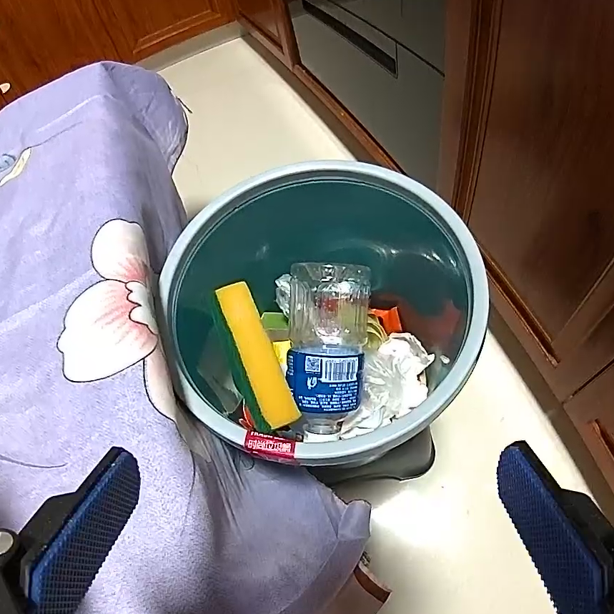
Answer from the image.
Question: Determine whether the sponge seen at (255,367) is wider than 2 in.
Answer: No

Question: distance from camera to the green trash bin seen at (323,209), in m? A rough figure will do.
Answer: 0.38 m

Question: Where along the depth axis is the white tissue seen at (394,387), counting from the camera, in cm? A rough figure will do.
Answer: 38 cm

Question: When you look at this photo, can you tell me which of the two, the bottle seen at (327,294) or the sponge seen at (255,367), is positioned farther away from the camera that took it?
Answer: The bottle

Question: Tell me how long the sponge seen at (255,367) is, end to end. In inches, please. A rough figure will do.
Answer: 4 in

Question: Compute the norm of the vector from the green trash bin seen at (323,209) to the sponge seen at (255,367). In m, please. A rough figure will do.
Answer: 0.16 m

